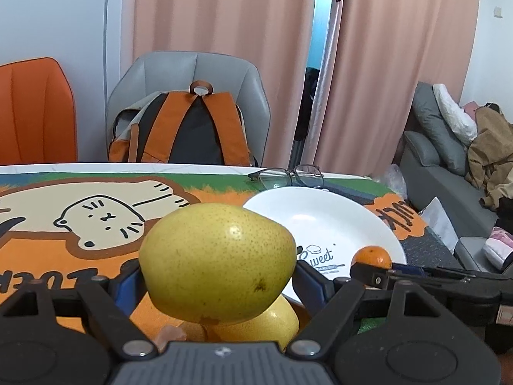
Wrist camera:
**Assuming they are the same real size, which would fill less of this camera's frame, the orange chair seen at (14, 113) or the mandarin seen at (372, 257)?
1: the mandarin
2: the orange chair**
2

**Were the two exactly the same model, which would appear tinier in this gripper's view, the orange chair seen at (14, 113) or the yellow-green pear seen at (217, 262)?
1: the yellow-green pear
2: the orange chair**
2

